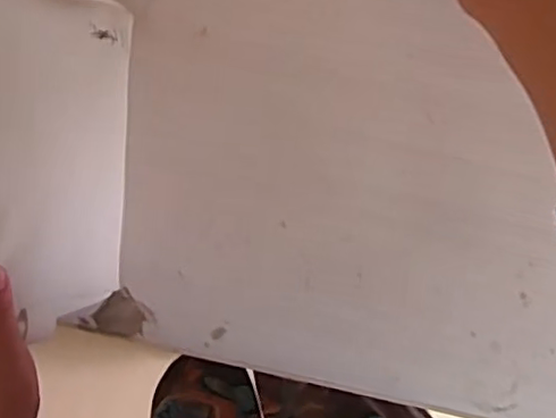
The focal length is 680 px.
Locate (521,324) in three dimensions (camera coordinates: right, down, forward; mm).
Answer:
(209, 100, 599)

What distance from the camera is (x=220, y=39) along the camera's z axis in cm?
55.8

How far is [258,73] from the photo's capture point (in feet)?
1.852

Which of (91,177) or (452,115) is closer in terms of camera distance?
(91,177)

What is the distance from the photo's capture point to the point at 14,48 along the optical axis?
417 millimetres

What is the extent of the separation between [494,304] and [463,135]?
0.148 m

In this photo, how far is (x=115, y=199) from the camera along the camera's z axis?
1.682 ft

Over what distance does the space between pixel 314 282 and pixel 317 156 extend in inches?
4.22

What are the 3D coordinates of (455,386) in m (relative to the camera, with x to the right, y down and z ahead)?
(0.157, 0.158, 0.610)

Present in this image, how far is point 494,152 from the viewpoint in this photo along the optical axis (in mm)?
587

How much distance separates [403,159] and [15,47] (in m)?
0.322

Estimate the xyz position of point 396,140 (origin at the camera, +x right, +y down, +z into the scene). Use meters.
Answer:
(0.099, -0.057, 0.585)

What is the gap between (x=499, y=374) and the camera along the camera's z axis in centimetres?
60.7

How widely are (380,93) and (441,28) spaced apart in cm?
6.9

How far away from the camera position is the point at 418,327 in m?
0.605

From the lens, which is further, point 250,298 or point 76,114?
point 250,298

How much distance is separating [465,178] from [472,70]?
0.088m

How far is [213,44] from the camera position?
0.557 meters

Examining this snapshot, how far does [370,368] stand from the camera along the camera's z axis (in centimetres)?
60.5

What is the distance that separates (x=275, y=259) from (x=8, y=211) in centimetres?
23.1

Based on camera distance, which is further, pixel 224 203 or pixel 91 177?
pixel 224 203
